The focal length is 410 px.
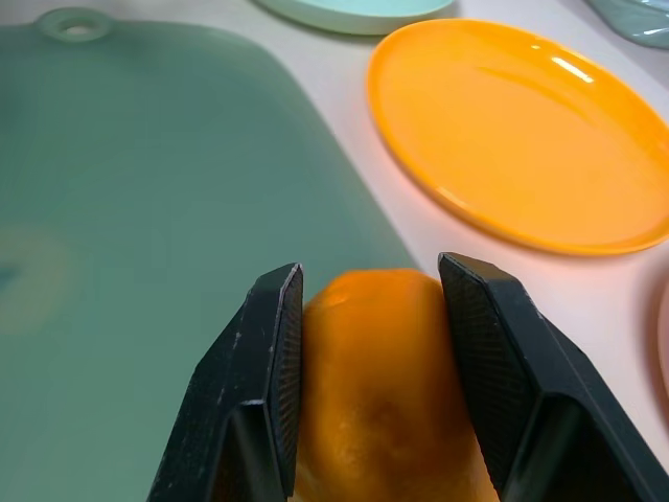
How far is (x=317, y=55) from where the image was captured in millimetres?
270

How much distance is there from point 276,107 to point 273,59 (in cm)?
4.7

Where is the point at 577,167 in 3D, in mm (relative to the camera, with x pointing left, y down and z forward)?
(-154, -51, 253)

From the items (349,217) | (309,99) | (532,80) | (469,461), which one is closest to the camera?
(469,461)

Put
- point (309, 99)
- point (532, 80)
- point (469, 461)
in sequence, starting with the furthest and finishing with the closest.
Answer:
point (532, 80)
point (309, 99)
point (469, 461)

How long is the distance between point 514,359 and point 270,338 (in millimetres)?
38

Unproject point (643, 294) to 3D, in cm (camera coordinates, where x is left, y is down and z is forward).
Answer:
(-16.0, 2.2, 20.7)

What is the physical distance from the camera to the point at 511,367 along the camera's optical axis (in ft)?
0.20

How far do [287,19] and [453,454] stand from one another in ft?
0.97

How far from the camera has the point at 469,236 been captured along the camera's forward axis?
209 mm

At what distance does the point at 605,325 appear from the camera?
19.2 cm

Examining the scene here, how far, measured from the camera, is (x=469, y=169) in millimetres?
233

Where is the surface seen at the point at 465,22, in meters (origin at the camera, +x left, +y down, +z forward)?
(-0.100, -0.167, 0.299)

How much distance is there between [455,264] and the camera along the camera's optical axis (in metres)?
0.09

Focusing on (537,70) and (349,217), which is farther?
(537,70)

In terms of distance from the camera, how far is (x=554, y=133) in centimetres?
27.1

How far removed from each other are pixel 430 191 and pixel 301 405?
158 mm

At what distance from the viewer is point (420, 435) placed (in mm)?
74

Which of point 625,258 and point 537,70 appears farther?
point 537,70

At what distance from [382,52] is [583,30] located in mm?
246

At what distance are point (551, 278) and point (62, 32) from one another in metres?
0.29

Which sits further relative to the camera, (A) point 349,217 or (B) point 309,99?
(B) point 309,99

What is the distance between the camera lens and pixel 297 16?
0.904 ft
